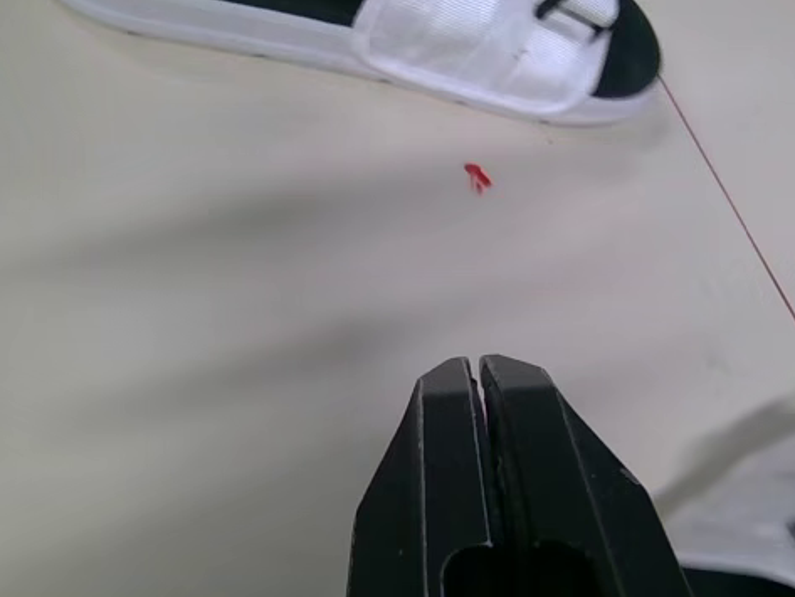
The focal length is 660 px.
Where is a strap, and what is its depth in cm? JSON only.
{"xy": [493, 17], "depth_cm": 23.4}
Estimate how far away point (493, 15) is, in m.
0.233
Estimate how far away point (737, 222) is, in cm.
31.6
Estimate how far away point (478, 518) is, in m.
0.065
